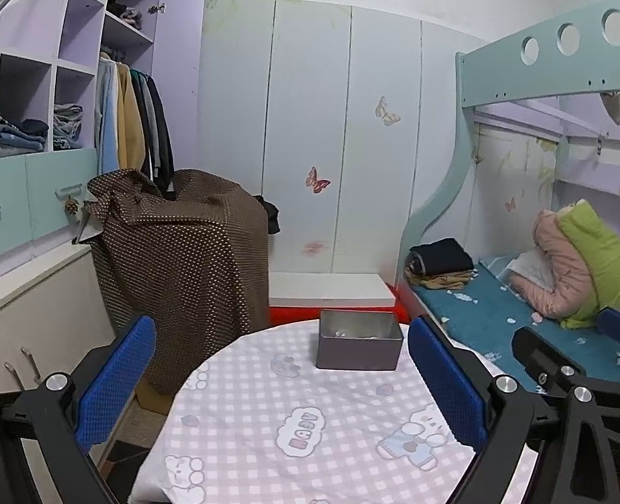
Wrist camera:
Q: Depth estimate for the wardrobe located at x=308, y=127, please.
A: roughly 1473 millimeters
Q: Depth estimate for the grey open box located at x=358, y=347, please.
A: roughly 498 millimeters
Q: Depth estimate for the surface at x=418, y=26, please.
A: roughly 1318 millimeters
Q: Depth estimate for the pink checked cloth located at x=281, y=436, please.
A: roughly 371 millimeters
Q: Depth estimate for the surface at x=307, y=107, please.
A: roughly 1439 millimeters
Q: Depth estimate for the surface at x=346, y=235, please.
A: roughly 1667 millimeters
